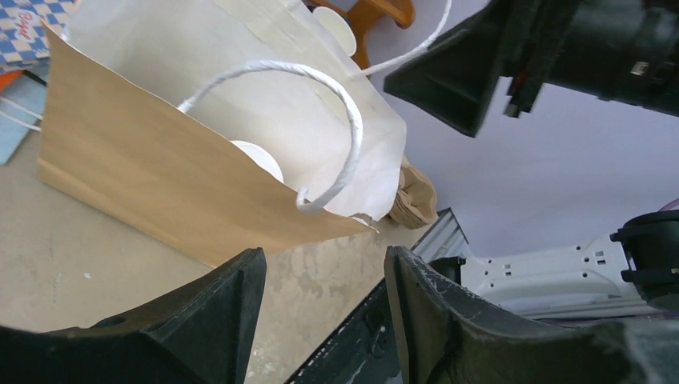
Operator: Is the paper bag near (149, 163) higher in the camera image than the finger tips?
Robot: Yes.
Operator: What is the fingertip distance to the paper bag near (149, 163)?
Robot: It measures 16.6 cm.
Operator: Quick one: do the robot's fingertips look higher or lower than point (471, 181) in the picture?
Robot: The robot's fingertips are lower in the picture.
